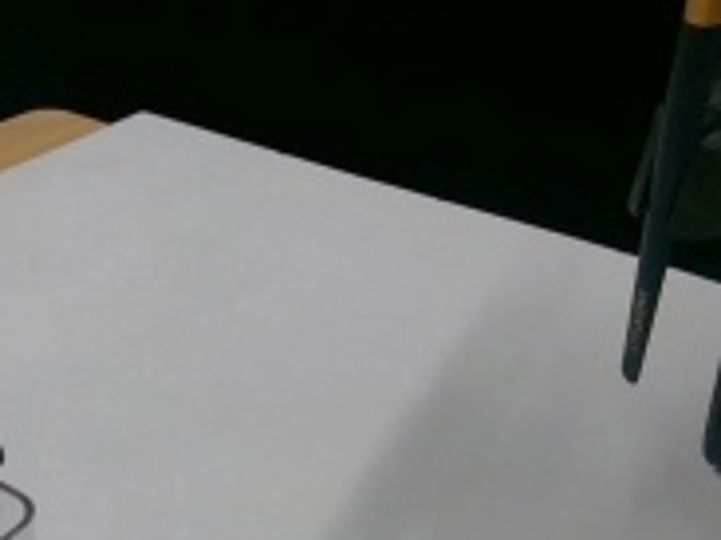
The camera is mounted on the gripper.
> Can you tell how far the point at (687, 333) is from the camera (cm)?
49.5 centimetres
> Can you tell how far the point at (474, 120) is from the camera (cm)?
114.0 centimetres
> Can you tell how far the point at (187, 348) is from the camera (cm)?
40.9 centimetres
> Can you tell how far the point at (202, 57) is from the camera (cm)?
132.9 centimetres
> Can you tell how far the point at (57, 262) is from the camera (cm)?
46.1 centimetres
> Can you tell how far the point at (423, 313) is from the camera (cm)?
47.2 centimetres
